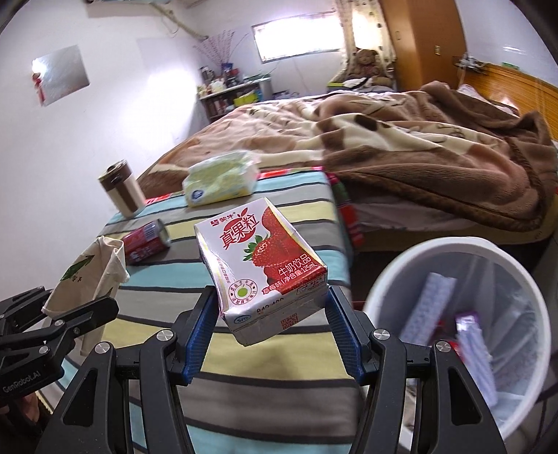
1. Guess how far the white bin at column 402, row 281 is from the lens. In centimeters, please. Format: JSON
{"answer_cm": 21.1}
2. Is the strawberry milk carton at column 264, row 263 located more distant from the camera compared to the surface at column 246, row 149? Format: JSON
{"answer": false}
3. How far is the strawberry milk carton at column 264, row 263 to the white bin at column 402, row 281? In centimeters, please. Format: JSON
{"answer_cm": 17.9}
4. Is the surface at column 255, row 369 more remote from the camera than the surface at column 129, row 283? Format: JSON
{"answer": false}
